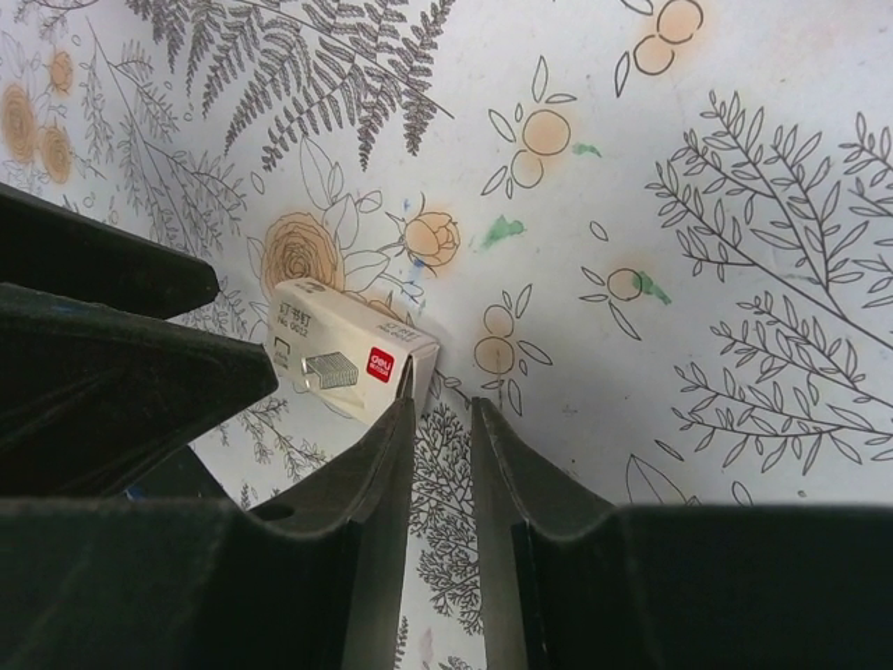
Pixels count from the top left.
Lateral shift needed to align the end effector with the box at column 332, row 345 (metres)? left: 0.033m
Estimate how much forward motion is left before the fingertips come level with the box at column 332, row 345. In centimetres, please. about 2.4cm
